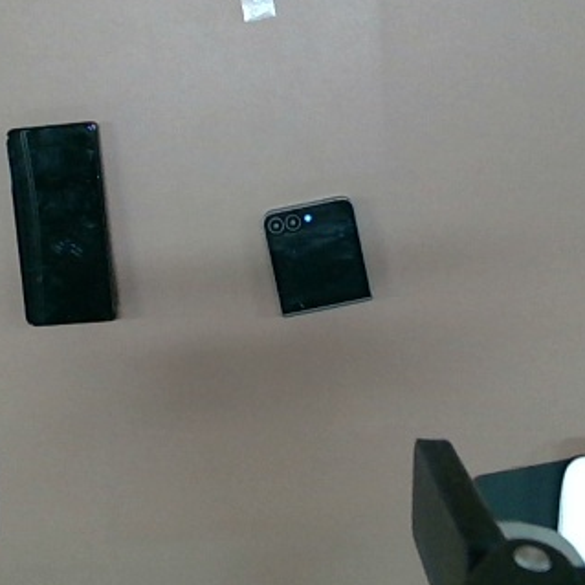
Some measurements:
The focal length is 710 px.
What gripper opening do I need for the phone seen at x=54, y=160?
0.071m

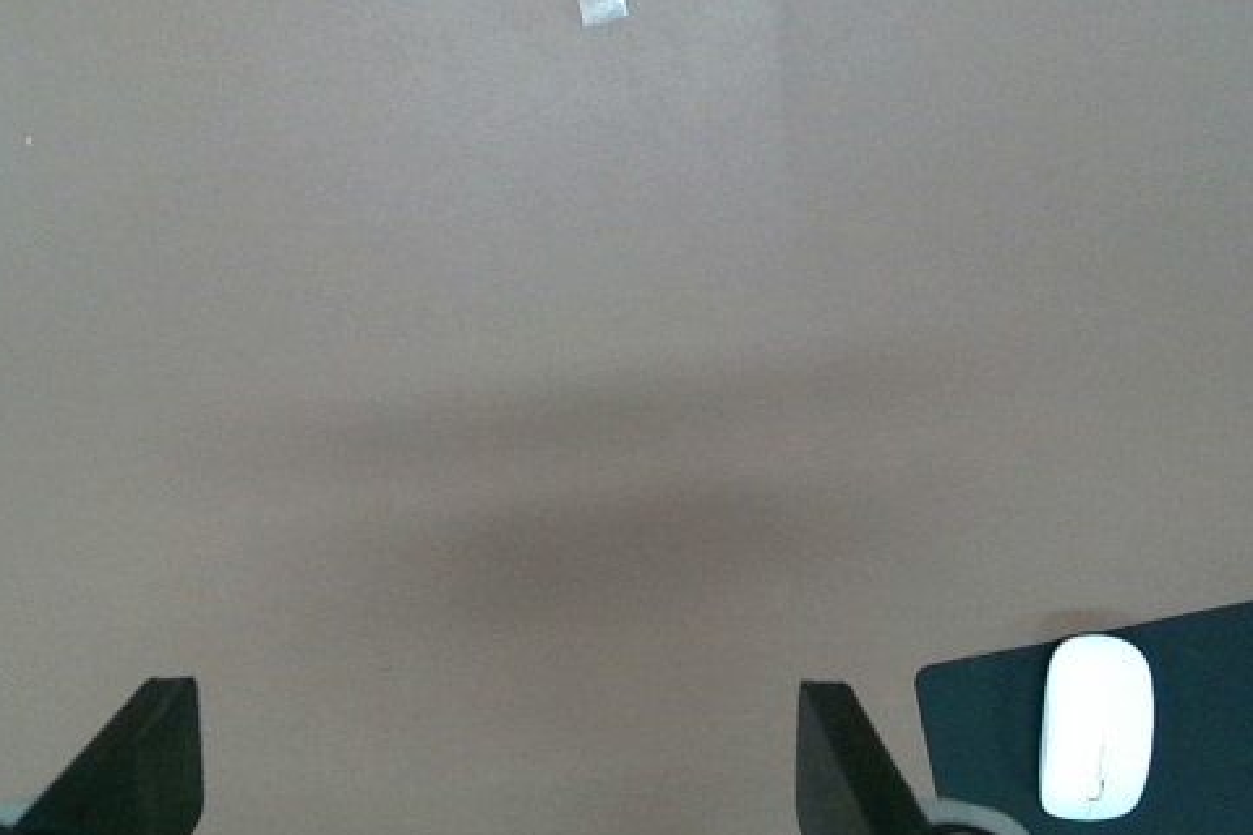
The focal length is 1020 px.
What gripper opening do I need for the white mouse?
0.058m

